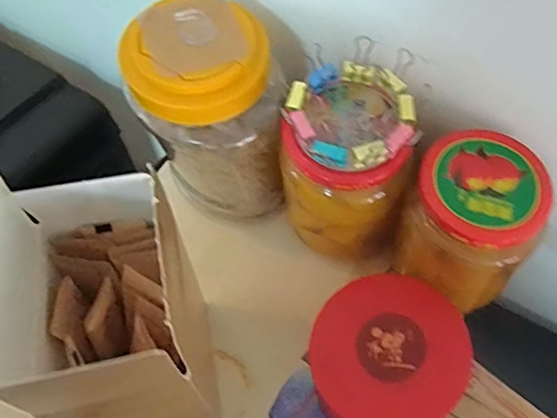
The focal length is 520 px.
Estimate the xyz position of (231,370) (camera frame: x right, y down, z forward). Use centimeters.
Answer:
(-3.1, 11.8, 39.2)

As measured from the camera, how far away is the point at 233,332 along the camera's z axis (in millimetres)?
408

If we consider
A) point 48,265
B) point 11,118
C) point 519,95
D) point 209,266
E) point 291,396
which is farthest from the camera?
point 519,95

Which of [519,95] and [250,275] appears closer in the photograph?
[250,275]

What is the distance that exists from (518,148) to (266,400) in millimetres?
248

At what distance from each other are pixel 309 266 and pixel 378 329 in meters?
0.110

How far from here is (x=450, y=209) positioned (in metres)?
0.294

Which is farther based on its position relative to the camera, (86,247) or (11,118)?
(11,118)

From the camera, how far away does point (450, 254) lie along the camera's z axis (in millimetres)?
321

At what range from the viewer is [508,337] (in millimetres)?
497

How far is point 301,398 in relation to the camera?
0.377 metres

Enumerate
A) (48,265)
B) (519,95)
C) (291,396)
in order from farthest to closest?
(519,95) → (291,396) → (48,265)

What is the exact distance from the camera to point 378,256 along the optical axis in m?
0.414

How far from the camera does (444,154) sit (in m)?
0.314

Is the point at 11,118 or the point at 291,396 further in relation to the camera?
the point at 11,118

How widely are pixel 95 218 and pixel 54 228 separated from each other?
0.79 inches

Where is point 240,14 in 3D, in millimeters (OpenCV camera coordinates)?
(-21, -120, 329)

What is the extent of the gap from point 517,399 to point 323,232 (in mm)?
227

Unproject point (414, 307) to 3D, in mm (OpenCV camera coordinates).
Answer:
(92, 67, 336)

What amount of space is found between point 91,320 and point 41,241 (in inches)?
1.92

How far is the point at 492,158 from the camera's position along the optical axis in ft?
1.024

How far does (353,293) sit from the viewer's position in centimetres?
34.5

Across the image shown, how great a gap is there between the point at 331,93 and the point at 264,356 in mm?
201
